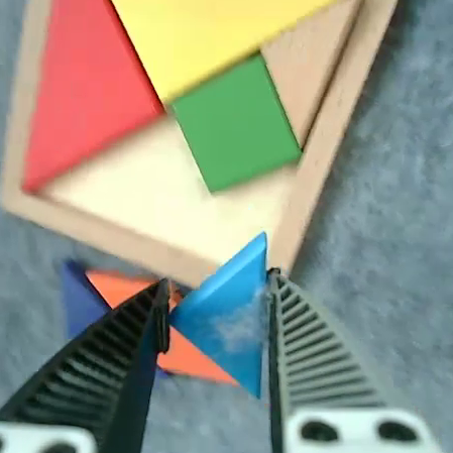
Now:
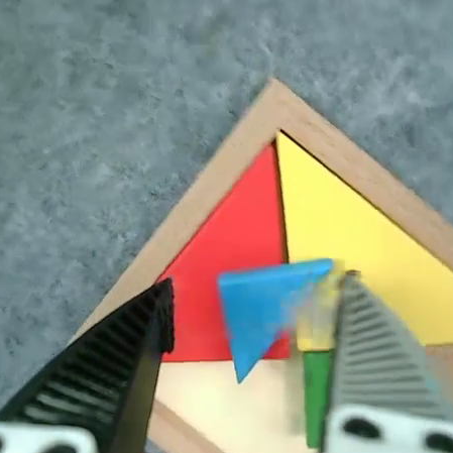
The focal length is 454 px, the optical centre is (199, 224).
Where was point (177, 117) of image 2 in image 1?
out of view
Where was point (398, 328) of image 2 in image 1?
on the gripper
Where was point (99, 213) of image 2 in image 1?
[13, 51]
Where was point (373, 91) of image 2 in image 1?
out of view
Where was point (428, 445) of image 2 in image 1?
on the gripper
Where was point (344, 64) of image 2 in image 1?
out of view
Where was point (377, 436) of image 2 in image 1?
on the gripper
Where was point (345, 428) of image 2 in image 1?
on the gripper
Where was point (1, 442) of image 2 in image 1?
on the gripper
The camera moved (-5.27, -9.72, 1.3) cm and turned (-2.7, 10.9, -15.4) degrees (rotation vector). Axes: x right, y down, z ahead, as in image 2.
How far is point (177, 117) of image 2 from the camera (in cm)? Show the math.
Match in image 1: out of view, so can't triangulate
Depth: about 14.3 cm
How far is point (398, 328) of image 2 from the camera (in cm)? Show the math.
Match in image 1: it moves with the camera, so can't triangulate
Depth: about 10.0 cm
